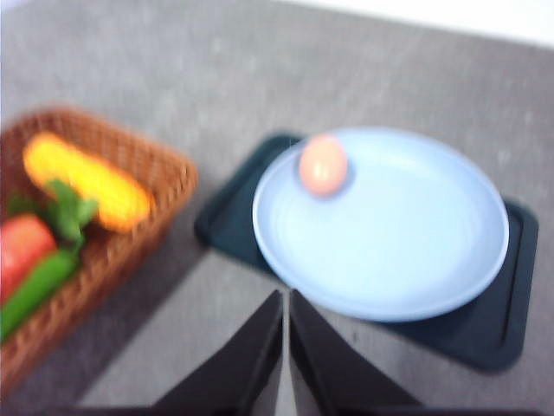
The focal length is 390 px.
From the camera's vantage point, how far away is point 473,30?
60.0cm

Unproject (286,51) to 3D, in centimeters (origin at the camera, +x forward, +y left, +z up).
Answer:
(57.4, -0.4, 22.7)

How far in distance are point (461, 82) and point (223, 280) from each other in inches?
15.77

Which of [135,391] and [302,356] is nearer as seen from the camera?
[302,356]

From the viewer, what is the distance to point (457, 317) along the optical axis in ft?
0.926

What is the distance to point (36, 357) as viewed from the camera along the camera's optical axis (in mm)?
244

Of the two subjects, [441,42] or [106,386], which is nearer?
[106,386]

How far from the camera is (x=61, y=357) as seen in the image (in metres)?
0.274

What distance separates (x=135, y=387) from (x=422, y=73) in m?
0.487

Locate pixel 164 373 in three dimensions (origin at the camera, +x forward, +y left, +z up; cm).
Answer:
(26.5, 8.1, -11.2)

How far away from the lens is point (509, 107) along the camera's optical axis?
465 millimetres

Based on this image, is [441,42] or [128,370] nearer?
[128,370]

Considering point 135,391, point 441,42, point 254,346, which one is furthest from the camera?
point 441,42

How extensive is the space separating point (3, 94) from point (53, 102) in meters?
0.079

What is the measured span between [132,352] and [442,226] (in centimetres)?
26.0

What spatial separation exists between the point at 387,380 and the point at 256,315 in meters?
0.040

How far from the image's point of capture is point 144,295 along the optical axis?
1.002ft

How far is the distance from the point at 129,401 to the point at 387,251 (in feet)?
0.701

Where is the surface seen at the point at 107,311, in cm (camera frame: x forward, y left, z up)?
(29.7, 13.3, -7.9)

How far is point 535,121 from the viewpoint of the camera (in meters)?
0.446

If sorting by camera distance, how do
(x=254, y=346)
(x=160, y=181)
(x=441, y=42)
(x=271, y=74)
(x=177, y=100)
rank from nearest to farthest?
1. (x=254, y=346)
2. (x=160, y=181)
3. (x=177, y=100)
4. (x=271, y=74)
5. (x=441, y=42)

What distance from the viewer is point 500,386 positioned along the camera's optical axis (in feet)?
0.837

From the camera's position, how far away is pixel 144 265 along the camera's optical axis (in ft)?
1.064
